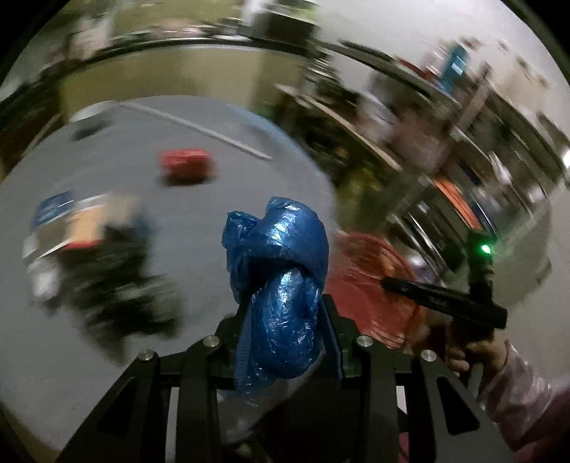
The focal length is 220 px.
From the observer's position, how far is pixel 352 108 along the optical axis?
86.3cm

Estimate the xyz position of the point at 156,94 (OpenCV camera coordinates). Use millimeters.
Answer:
(-809, -949, 967)

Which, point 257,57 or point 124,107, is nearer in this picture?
point 124,107

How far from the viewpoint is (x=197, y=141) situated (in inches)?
14.89

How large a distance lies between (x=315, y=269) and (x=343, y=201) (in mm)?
804

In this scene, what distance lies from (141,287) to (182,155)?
199 mm

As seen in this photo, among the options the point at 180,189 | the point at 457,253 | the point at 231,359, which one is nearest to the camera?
the point at 231,359

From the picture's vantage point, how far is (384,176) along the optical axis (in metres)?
0.766

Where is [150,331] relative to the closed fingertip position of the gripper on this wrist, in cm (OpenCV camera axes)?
(-13.7, 5.5, 4.9)

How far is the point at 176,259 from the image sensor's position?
233mm

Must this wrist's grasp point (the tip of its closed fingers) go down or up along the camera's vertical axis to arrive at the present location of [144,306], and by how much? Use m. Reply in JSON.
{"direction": "down", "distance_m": 0.026}

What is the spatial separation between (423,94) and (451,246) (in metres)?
0.725

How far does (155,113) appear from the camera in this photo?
418 millimetres

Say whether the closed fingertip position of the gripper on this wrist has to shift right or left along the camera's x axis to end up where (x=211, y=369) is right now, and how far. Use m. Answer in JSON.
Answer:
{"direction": "left", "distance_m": 0.026}

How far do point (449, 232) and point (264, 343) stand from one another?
89.5cm

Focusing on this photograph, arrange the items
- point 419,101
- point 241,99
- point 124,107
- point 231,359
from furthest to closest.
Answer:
1. point 241,99
2. point 419,101
3. point 124,107
4. point 231,359

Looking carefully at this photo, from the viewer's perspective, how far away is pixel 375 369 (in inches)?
2.39

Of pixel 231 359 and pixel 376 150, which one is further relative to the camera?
pixel 376 150

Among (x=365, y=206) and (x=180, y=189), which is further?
(x=365, y=206)

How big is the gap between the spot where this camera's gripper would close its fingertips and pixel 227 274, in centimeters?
12.7

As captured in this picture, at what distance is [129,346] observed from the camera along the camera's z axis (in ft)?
0.533

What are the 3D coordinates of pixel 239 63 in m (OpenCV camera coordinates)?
(-0.289, -1.179, 1.041)

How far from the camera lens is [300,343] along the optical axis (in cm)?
10.0

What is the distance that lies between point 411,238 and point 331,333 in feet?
2.255

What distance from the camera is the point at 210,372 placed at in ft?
0.208

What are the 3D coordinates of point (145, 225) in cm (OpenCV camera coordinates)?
(-18.1, -2.4, 24.5)

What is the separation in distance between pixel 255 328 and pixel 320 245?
0.060m
